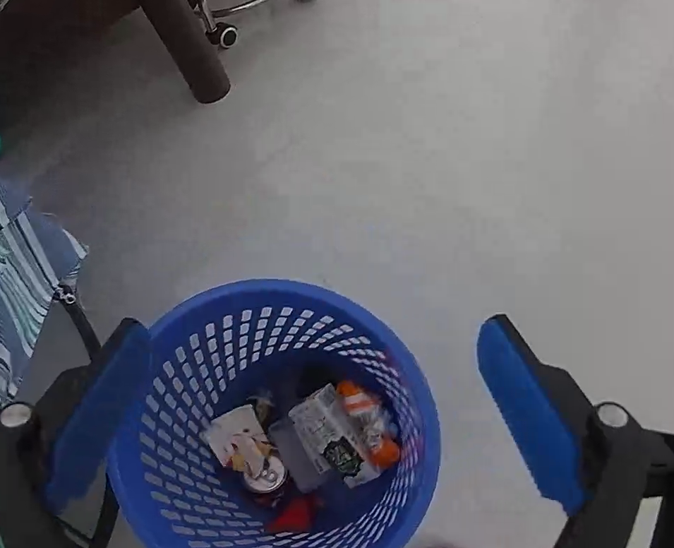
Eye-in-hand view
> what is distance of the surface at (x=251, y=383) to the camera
497 mm
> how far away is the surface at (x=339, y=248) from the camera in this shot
604 mm
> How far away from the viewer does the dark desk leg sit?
538 mm
